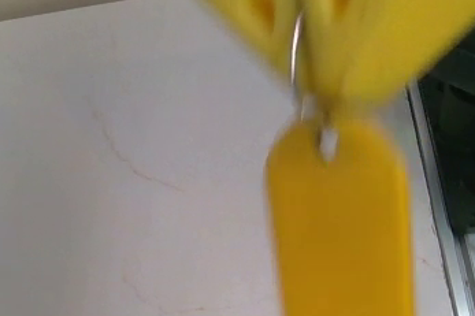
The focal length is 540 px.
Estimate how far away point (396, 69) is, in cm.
7.3
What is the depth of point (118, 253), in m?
0.495
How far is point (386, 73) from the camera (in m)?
0.072
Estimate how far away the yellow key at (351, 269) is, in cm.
8.1
